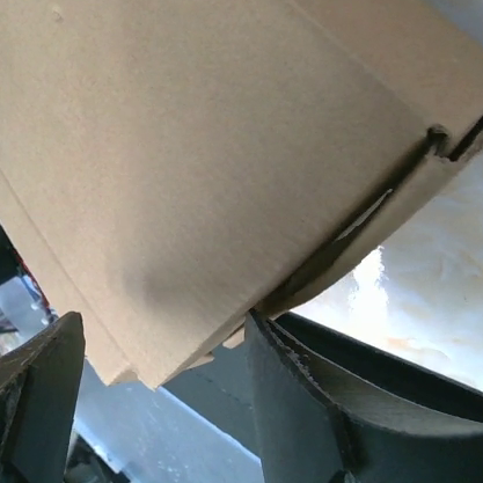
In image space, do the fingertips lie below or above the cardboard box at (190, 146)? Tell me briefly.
The fingertips appear below the cardboard box at (190, 146) in the image.

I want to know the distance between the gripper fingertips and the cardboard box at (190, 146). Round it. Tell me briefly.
Around 6 centimeters to the cardboard box.

